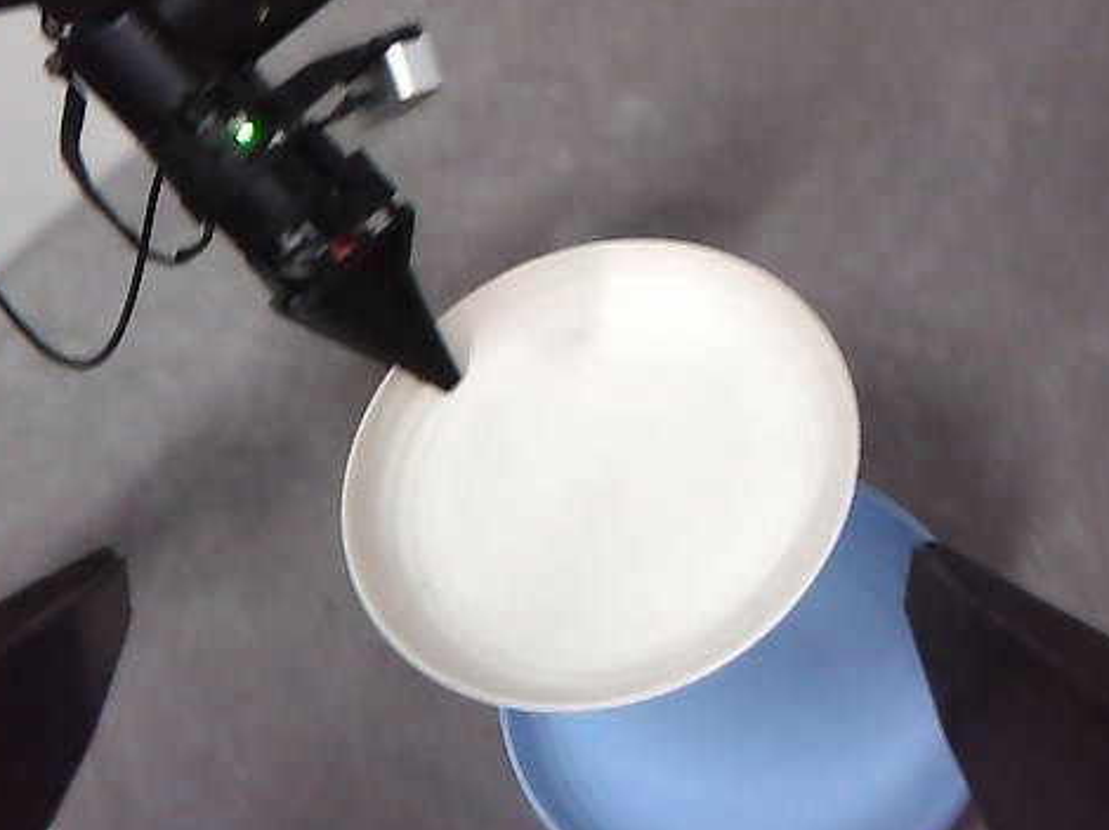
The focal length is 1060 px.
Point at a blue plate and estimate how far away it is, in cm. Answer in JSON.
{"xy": [793, 774], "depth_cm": 42.1}
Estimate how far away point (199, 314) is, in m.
0.743
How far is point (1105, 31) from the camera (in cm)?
67.9
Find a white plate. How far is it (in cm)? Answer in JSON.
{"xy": [583, 527], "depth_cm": 41.2}
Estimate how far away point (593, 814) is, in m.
0.430
